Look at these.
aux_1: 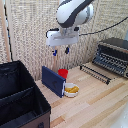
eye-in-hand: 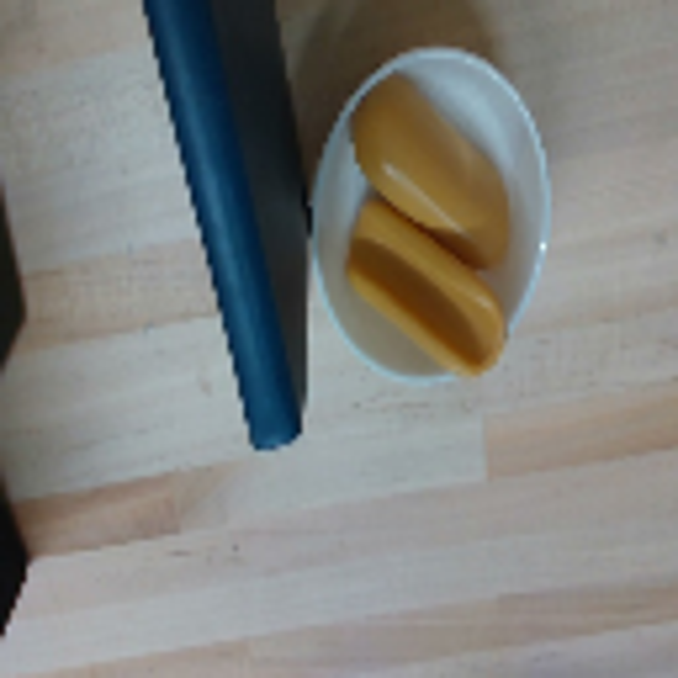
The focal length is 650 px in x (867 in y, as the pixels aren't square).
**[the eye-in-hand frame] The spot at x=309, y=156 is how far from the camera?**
342 millimeters

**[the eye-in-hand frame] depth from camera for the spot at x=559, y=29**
319 millimeters

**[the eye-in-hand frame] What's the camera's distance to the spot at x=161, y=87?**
342 millimeters

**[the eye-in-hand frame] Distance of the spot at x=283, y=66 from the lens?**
318 millimeters

